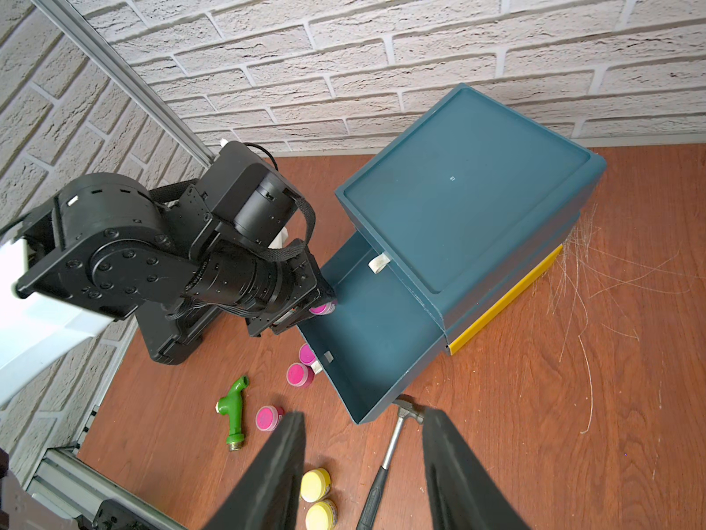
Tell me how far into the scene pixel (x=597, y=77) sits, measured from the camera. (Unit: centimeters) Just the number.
41.8
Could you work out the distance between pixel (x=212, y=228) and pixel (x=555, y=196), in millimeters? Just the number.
288
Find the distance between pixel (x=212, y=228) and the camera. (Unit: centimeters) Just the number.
22.3
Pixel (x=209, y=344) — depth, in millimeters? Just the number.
603
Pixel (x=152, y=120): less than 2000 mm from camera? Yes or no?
yes
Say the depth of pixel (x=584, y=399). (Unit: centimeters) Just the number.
36.6
